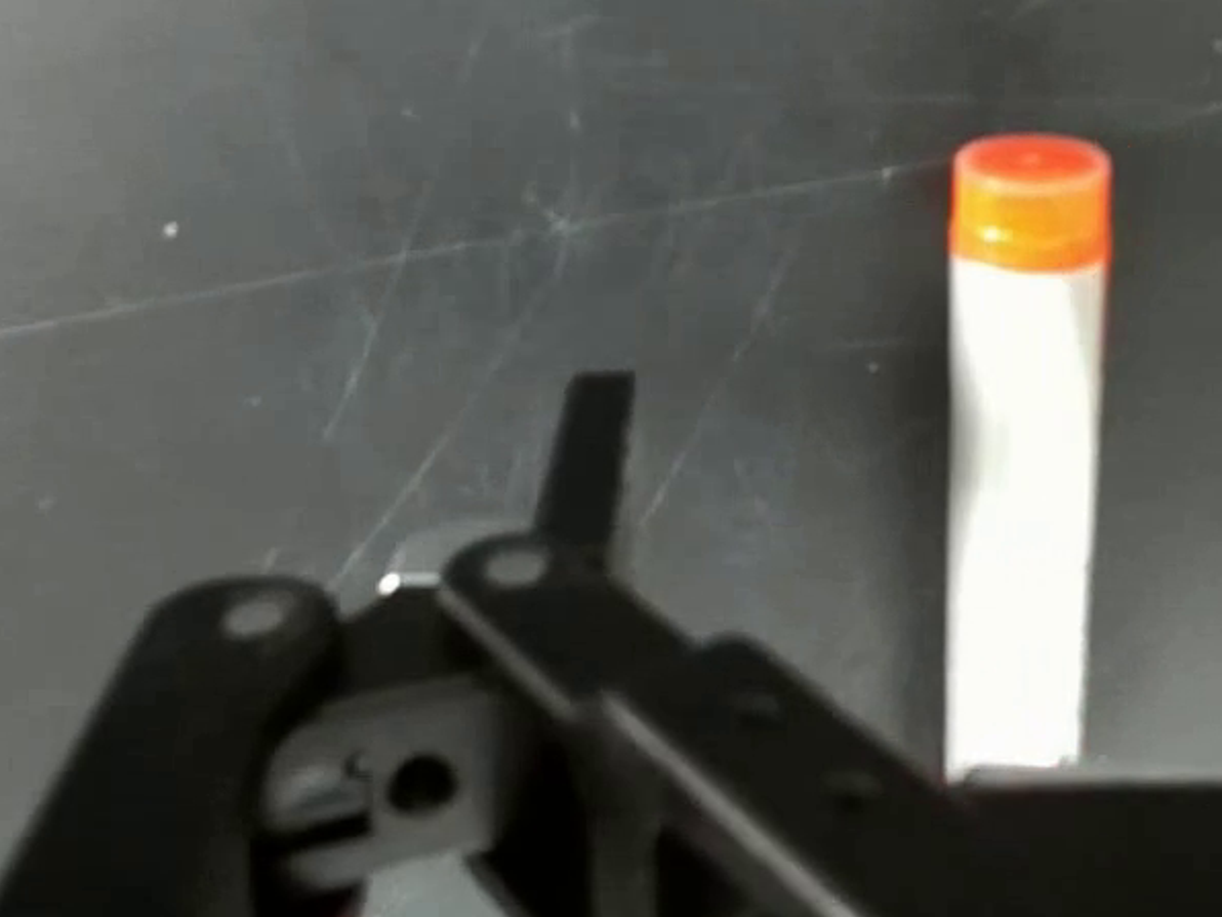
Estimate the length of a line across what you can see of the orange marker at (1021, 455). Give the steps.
Real size ≈ 1.6 cm
Edges: (949, 454), (1097, 458)
Size in pixels = √((1097 - 949)² + (458 - 454)²) = 148 px
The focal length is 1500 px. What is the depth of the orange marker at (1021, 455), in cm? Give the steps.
Depth = focal length × real size / size in pixels = 1500 × 1.6 / 148 = 16.2 cm
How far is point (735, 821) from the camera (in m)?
0.084
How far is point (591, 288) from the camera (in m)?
0.170
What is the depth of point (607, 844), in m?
0.099
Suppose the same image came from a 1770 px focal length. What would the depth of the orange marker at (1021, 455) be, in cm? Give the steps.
Depth = focal length × real size / size in pixels = 1770 × 1.6 / 148 = 19.1 cm
